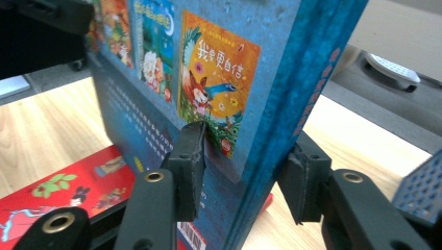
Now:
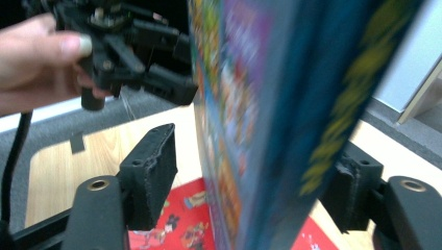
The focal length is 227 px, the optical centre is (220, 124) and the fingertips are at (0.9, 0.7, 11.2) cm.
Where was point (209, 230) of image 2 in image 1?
[127, 193]
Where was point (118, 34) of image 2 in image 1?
out of view
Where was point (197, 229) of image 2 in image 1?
[112, 196]
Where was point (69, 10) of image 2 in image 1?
out of view
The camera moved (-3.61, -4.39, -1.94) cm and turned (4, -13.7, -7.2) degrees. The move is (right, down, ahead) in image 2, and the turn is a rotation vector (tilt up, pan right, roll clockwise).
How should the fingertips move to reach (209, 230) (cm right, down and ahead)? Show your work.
Match in image 1: (127, 193)
Lens distortion: small
Corrected for the turn = (127, 193) rotated by (-4, 13.7, 7.2) degrees = (176, 197)
Disparity in x = 176 − 209 = -33 px
Pixels from centre = 176 − 220 = -44 px
Depth = (focal length × move right − pixels from centre × move ahead) / disparity = (227 × (-3.61) − (-44) × (-1.94)) / (-33) = (-819.47 − 85.36) / (-33) = -904.83 / (-33) = 27.4 cm
Right of the camera = (x − centre x) × depth / focal length = (209 − 220) × 27.4 / 227 = -1.3 cm
Down from the camera = (y − centre y) × depth / focal length = (230 − 124) × 27.4 / 227 = 12.8 cm
From the fingertips = (right, down, depth) − fingertips = (-1.3, 12.8, 27.4) − (0.9, 0.7, 11.2) = (-2.2, 12.1, 16.2) cm
If I closed now, would that point be between the fingertips? no
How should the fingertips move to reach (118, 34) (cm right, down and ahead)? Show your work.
Match in image 1: out of view, so can't triangulate
Estimated depth ≈ 19.6 cm
Right of the camera ≈ -8.9 cm
Down from the camera ≈ -7.9 cm
From the fingertips = (right, down, depth) − fingertips = (-8.9, -7.9, 19.6) − (0.9, 0.7, 11.2) = (-9.8, -8.6, 8.4) cm
If I closed now, would that point be between the fingertips? no
